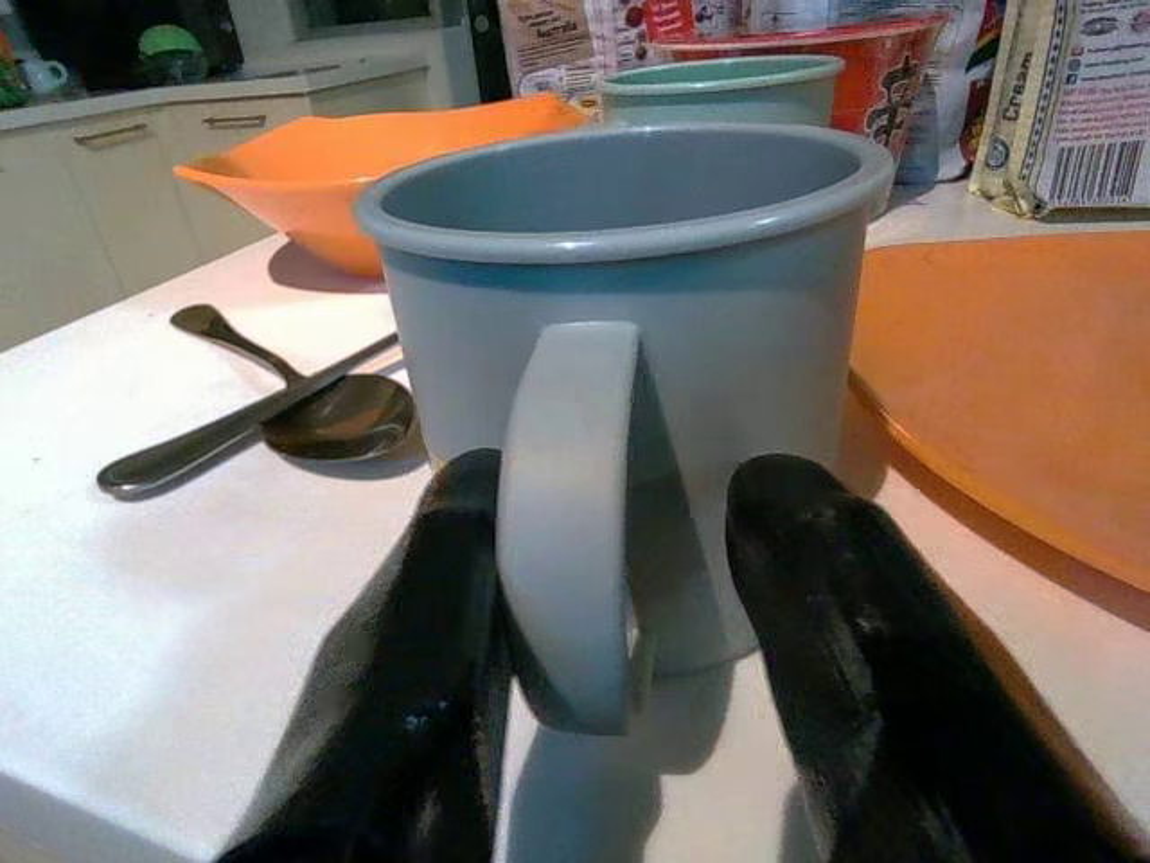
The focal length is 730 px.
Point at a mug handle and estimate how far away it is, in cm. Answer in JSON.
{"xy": [561, 531], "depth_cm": 7.0}
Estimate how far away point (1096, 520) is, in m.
0.136
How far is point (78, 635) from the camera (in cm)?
15.4
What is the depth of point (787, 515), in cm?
7.9
